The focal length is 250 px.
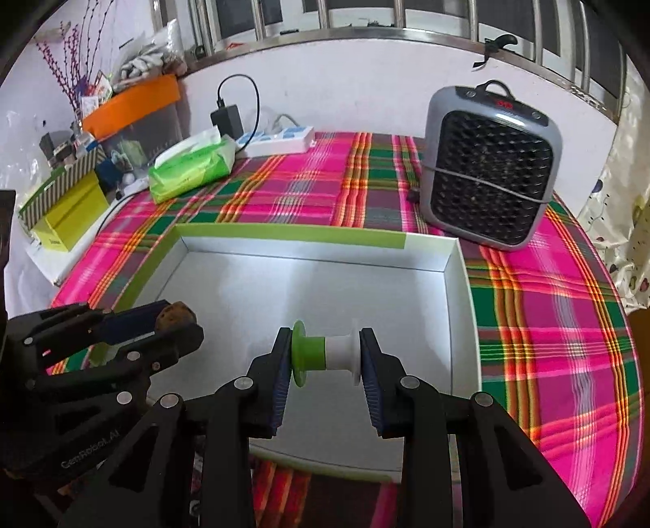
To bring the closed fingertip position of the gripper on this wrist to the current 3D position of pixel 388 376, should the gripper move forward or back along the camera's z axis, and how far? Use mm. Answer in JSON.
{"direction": "back", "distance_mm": 47}

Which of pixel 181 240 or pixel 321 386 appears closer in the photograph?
pixel 321 386

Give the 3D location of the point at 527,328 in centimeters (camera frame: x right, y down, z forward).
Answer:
(15.4, 4.2, 13.7)

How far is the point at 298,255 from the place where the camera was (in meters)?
0.197

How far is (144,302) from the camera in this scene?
0.558ft

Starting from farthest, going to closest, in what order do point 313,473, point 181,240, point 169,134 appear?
point 169,134, point 181,240, point 313,473

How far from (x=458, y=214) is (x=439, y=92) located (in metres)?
0.101

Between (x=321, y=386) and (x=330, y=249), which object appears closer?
(x=321, y=386)

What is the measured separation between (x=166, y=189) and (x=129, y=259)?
0.403ft

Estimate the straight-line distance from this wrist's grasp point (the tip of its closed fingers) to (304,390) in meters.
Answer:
0.034

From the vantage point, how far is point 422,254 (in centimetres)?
16.8

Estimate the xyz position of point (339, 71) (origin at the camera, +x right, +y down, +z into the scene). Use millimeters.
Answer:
(31, -377, 356)

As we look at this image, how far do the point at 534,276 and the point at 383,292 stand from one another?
0.485 feet

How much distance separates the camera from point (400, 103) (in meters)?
0.373

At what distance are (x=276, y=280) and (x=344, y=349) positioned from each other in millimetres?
97

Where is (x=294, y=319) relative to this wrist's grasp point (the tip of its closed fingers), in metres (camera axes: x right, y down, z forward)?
(-0.020, -0.005, 0.036)

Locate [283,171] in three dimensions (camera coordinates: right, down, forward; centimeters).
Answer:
(-5.4, -13.7, 31.8)

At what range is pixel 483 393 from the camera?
0.065 metres

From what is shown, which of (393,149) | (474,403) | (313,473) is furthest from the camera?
(393,149)

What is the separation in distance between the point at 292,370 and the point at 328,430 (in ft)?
0.151

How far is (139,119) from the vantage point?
345 mm

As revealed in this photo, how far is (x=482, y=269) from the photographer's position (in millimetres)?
178

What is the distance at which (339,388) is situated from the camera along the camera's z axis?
0.433 feet

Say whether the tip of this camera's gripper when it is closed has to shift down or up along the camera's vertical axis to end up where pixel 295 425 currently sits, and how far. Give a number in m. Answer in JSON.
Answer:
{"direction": "down", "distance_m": 0.048}

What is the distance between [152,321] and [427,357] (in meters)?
0.175

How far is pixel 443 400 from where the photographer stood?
7.1 cm

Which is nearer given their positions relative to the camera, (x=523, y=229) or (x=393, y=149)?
(x=523, y=229)
